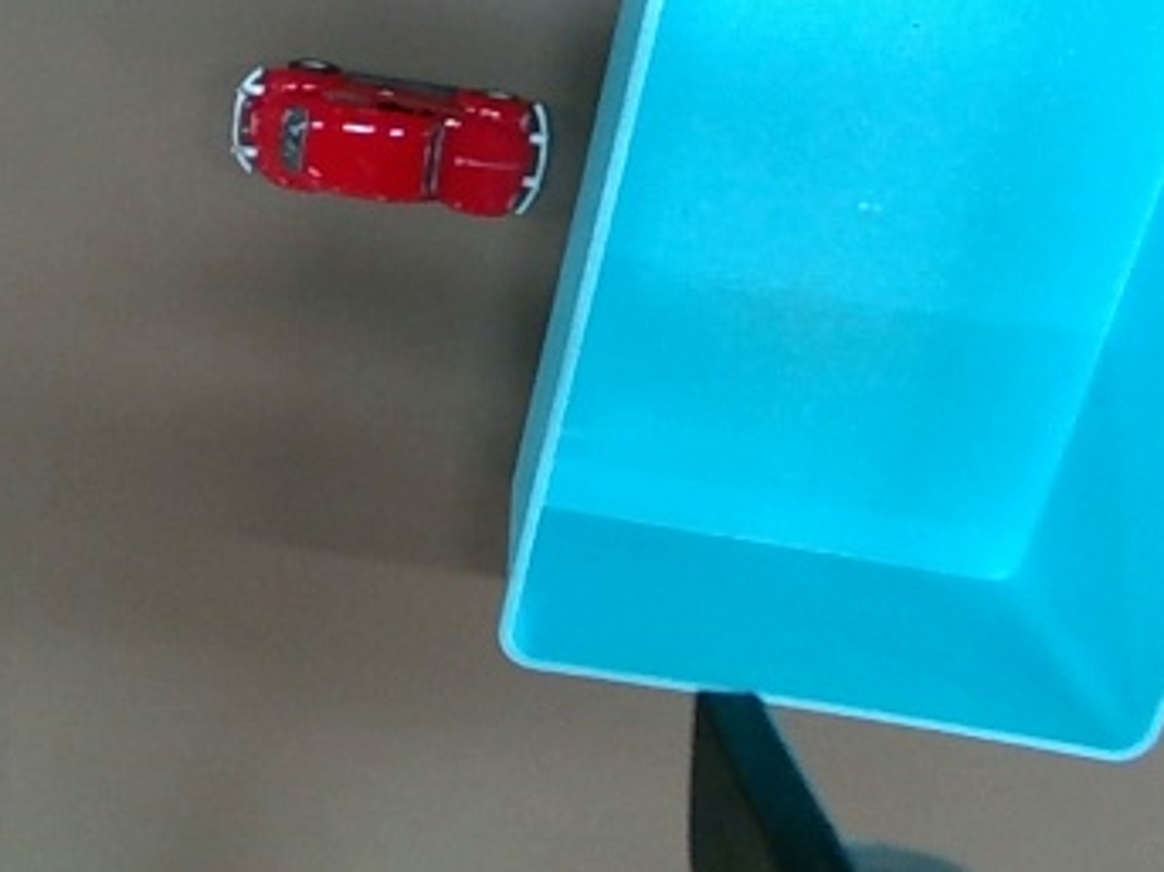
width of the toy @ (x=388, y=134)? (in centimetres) 4.6 cm, roughly.
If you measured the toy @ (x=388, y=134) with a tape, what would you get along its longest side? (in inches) Approximately 4.5 in.
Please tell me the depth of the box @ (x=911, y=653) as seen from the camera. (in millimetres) Maybe 508 mm.
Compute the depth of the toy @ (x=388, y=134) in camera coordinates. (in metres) The camera is 0.461 m from the toy @ (x=388, y=134).
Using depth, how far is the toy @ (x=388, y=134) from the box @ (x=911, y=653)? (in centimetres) Just about 28.7 cm.
